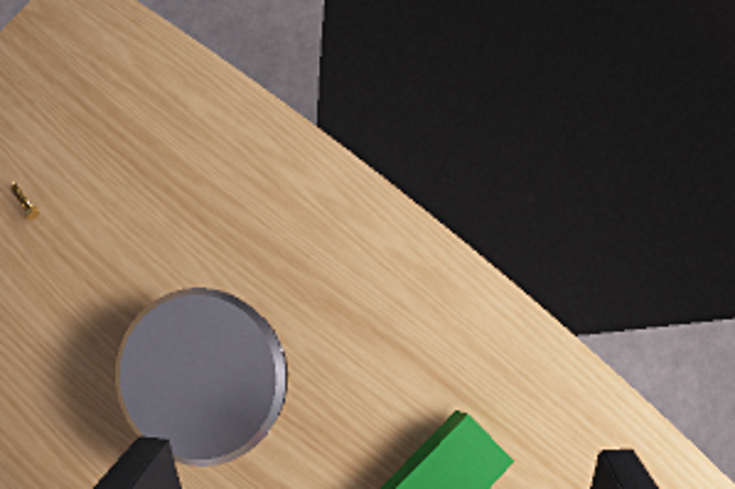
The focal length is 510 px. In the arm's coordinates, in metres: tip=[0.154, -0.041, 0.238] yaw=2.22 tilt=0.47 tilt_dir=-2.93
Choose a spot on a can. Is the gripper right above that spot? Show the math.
Can: pixel (202, 374)
Spot straight below the gripper: (342, 416)
Offset right in the picture ≈ -0.067 m
Offset up in the picture ≈ 0.022 m
Picture right, in the arm's axes = (cos(yaw), sin(yaw)) = (cos(2.22), sin(2.22)) = (-0.605, 0.797)
Picture up, in the arm's axes = (-sin(yaw), cos(yaw)) = (-0.797, -0.605)
Move = offset right × picture right + offset up × picture up = -0.067 × (-0.605, 0.797) + 0.022 × (-0.797, -0.605) = (0.023, -0.067) m
Goal = tip + move = (0.154, -0.041) + (0.023, -0.067) = (0.177, -0.108) m
Length of the move = √(0.023² + (-0.067)²) = 0.071 m
Lined up (within 0.02 m)? 0.071 ≥ 0.02, so no
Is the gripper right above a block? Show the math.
Block: pixel (443, 477)
Spot straight below the gripper: (342, 416)
Offset right in the picture ≈ 0.050 m
Offset up in the picture ≈ -0.029 m
Picture right, in the arm's axes = (cos(yaw), sin(yaw)) = (cos(2.22), sin(2.22)) = (-0.605, 0.797)
Picture up, in the arm's axes = (-sin(yaw), cos(yaw)) = (-0.797, -0.605)
Move = offset right × picture right + offset up × picture up = 0.050 × (-0.605, 0.797) + (-0.029) × (-0.797, -0.605) = (-0.007, 0.057) m
Goal = tip + move = (0.154, -0.041) + (-0.007, 0.057) = (0.147, 0.016) m
Length of the move = √((-0.007)² + 0.057²) = 0.057 m
Lined up (within 0.02 m)? 0.057 ≥ 0.02, so no
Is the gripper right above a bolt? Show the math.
Bolt: pixel (23, 200)
Spot straight below the gripper: (342, 416)
Offset right in the picture ≈ -0.197 m
Offset up in the picture ≈ 0.117 m
Picture right, in the arm's axes = (cos(yaw), sin(yaw)) = (cos(2.22), sin(2.22)) = (-0.605, 0.797)
Picture up, in the arm's axes = (-sin(yaw), cos(yaw)) = (-0.797, -0.605)
Move = offset right × picture right + offset up × picture up = -0.197 × (-0.605, 0.797) + 0.117 × (-0.797, -0.605) = (0.026, -0.228) m
Goal = tip + move = (0.154, -0.041) + (0.026, -0.228) = (0.180, -0.269) m
Length of the move = √(0.026² + (-0.228)²) = 0.229 m
Lined up (within 0.02 m)? 0.229 ≥ 0.02, so no
